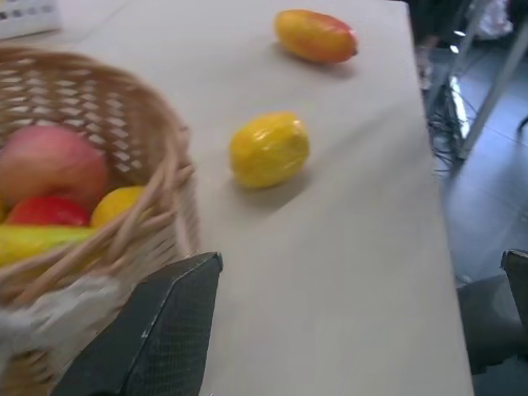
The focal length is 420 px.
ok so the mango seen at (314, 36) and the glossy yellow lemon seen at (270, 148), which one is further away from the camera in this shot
mango
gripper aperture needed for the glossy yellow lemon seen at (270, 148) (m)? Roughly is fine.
0.06
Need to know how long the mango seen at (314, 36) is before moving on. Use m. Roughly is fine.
0.10
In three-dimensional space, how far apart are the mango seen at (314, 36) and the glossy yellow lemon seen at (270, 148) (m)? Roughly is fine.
0.23
